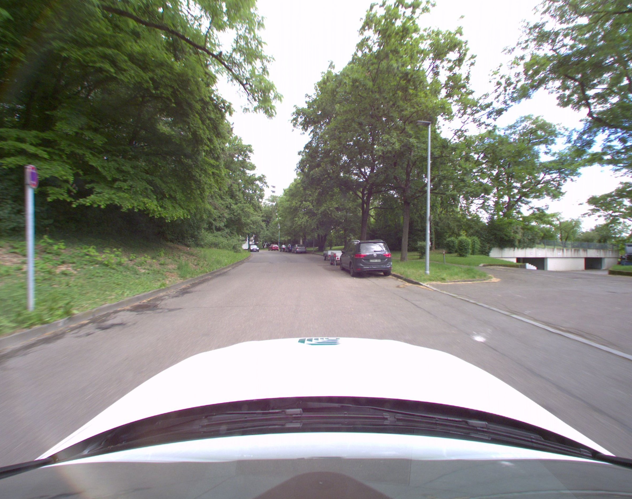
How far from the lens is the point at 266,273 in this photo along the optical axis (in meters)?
13.5

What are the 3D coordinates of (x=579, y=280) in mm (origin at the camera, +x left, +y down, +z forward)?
(-9679, 1128, 9507)

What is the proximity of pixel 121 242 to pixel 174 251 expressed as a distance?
313 cm

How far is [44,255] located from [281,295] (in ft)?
21.1

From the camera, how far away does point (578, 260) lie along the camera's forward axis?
3774 cm

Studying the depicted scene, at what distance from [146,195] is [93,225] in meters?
3.97

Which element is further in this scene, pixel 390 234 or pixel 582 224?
pixel 582 224

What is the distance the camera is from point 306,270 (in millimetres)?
13959

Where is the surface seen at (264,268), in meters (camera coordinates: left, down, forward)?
(3.29, 1.15, 16.27)

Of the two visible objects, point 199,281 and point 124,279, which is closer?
point 124,279

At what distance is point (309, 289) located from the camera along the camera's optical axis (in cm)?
843

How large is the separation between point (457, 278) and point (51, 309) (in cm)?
1129

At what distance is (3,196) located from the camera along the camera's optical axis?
7577mm

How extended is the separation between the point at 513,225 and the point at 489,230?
2.64 metres

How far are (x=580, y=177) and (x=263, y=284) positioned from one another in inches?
1460

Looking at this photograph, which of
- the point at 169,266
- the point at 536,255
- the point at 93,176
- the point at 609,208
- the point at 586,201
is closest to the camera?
the point at 93,176

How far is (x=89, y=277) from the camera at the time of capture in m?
6.95

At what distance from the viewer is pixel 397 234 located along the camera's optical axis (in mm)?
36520

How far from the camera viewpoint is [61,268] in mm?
6725

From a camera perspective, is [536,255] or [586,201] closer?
[586,201]

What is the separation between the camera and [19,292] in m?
4.89

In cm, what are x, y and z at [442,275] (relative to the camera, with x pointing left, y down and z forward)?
(-472, 95, 965)

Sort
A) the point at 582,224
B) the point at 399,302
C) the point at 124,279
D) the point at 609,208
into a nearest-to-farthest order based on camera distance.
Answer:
1. the point at 399,302
2. the point at 124,279
3. the point at 609,208
4. the point at 582,224
